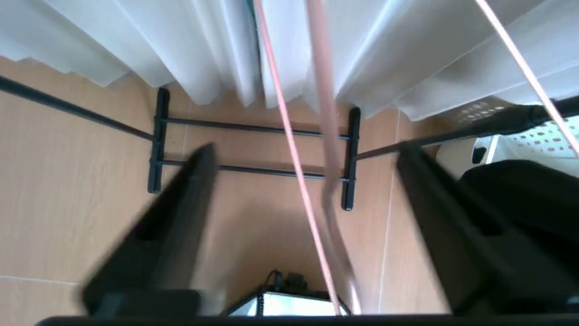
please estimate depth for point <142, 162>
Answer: ~1.177m
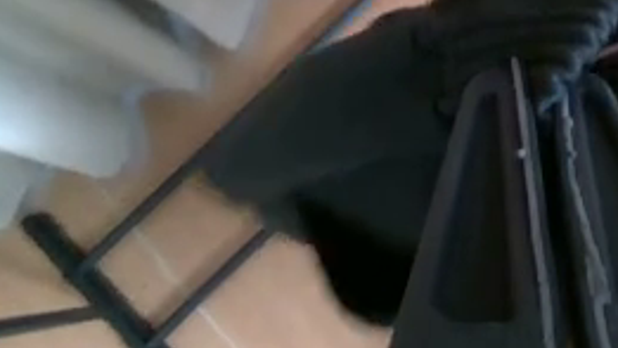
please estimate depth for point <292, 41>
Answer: ~1.328m
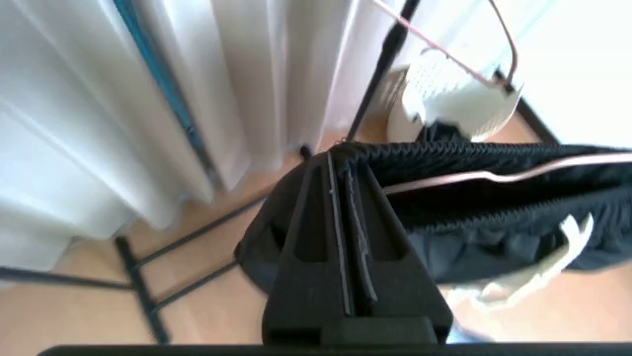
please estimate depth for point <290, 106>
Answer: ~1.060m
